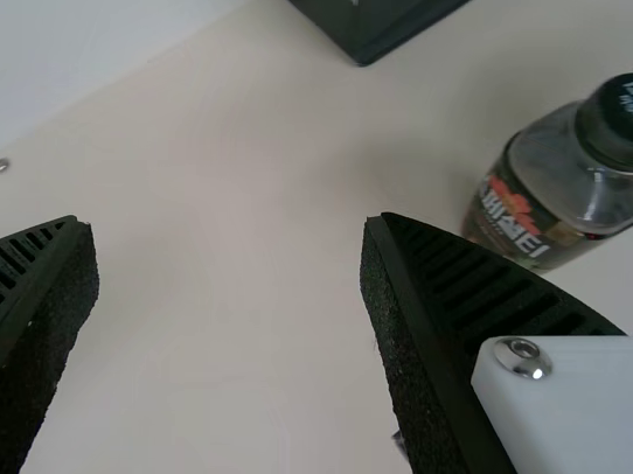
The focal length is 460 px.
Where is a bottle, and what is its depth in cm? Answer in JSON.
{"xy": [551, 188], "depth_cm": 22.0}
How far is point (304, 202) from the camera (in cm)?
36.2
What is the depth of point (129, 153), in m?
0.399
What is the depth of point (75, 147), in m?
0.408
